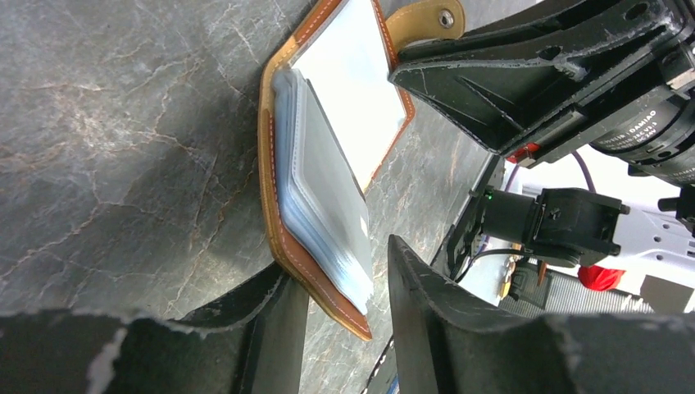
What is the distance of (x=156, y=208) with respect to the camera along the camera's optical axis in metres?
0.12

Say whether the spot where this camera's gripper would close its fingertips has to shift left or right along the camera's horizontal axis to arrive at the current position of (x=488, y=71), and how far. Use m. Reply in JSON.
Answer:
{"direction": "right", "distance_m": 0.073}

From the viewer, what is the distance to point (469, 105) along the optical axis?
203 mm

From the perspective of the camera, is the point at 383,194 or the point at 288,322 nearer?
the point at 288,322

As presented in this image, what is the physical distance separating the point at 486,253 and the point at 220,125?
0.38m

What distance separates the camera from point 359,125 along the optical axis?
199mm

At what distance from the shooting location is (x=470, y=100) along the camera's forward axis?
0.20 metres

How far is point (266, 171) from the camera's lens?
111 mm

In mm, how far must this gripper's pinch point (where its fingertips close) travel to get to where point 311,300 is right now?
70

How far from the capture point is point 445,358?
5.5 centimetres

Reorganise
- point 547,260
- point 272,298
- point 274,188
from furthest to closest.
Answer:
1. point 547,260
2. point 274,188
3. point 272,298

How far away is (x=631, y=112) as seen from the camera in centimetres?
16.5

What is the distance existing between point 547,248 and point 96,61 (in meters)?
0.44

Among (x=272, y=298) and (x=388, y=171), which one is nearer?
(x=272, y=298)

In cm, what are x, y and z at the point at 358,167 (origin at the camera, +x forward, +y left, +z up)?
(21.0, -0.3, 1.8)

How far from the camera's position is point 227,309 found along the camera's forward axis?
7.5cm

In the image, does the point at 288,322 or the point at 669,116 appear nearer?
the point at 288,322

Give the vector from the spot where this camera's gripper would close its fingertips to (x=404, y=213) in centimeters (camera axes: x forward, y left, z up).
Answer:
(13.7, -4.3, 0.6)

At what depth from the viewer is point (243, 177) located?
0.14 metres

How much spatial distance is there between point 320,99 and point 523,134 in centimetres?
11.5

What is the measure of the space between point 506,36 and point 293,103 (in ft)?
0.43

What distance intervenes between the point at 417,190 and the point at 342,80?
144 millimetres

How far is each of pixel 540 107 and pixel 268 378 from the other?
0.612ft

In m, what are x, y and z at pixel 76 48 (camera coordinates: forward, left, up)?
(0.089, 0.070, 0.038)

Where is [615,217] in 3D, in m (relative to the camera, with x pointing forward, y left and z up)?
(0.374, -0.280, -0.021)

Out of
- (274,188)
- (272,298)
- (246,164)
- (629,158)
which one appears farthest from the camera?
(629,158)

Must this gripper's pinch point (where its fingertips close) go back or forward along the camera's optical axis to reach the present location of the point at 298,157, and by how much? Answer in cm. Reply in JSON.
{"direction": "back", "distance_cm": 3.7}
